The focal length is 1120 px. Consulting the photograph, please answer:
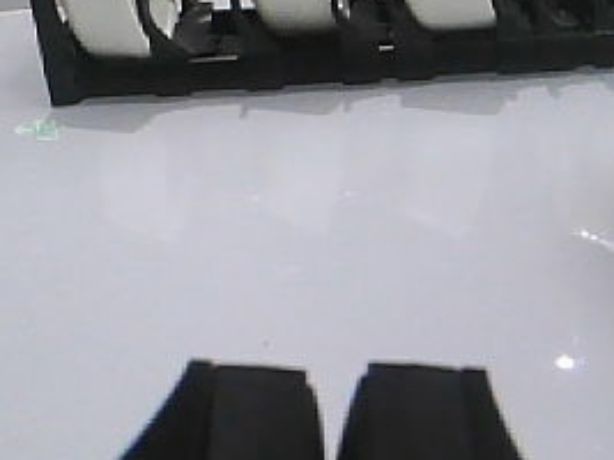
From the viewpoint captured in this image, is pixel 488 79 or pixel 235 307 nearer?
pixel 235 307

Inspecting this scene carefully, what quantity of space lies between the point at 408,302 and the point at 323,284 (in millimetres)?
41

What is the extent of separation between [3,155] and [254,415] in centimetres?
57.7

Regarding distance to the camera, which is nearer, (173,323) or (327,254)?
(173,323)

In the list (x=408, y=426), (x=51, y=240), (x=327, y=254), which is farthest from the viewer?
(x=51, y=240)

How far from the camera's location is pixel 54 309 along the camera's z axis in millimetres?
493

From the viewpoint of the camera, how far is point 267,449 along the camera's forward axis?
99 millimetres

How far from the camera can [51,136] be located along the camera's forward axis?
66.9 cm

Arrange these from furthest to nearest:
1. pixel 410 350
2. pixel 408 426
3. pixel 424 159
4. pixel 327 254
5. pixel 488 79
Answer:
1. pixel 488 79
2. pixel 424 159
3. pixel 327 254
4. pixel 410 350
5. pixel 408 426

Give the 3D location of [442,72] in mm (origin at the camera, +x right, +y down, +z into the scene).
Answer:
(83, -97, 686)

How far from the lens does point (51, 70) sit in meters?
0.701

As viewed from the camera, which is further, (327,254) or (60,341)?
(327,254)

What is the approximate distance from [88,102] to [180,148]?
0.105m

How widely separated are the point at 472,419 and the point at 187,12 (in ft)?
2.263

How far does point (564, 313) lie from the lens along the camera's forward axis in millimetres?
450

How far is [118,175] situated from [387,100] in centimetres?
16.8

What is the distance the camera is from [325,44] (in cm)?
69.5

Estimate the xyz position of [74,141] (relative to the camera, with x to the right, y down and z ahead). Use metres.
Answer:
(-0.135, -0.052, 0.659)

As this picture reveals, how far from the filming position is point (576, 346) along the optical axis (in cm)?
43.0

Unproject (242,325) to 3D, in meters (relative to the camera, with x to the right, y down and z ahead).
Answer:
(-0.027, 0.039, 0.467)

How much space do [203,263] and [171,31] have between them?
264mm

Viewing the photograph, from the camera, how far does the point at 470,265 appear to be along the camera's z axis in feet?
1.613

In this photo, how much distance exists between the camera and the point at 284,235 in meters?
0.532
